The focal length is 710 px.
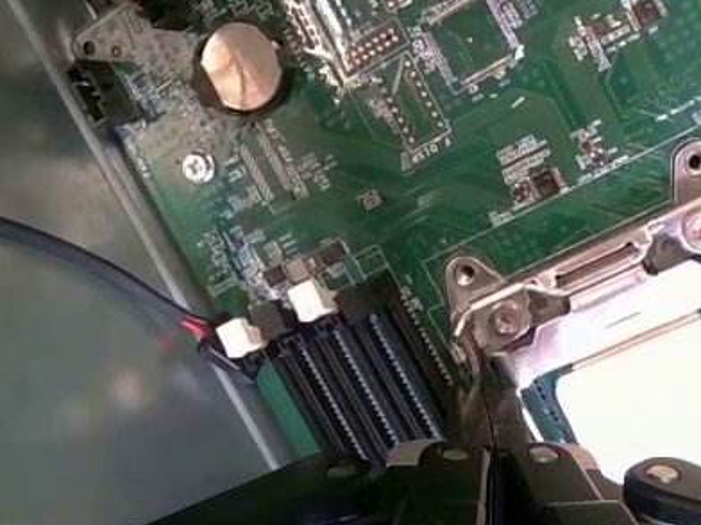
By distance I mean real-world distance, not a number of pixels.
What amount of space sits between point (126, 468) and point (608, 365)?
0.10 metres

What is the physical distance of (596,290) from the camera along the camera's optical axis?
148mm

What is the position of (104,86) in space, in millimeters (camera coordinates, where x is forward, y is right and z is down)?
(173, -59, -42)

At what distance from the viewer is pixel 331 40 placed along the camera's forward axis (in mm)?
160

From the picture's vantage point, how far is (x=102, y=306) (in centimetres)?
15.9

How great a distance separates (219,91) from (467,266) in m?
0.07

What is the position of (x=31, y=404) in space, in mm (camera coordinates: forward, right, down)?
(134, -57, 25)

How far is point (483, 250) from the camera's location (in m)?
0.16

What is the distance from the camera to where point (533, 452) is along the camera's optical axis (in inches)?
4.60

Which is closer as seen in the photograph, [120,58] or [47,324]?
[47,324]

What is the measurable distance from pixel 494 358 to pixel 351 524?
66mm

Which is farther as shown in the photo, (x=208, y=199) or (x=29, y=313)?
(x=208, y=199)

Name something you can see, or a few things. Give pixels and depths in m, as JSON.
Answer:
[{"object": "socket", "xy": [700, 356], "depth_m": 0.143}]

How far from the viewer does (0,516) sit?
121mm

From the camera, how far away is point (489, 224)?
0.519 feet

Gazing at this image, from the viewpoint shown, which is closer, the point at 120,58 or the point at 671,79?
the point at 671,79

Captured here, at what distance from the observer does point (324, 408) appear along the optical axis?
17.9 centimetres

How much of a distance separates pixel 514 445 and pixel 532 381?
3.7 cm
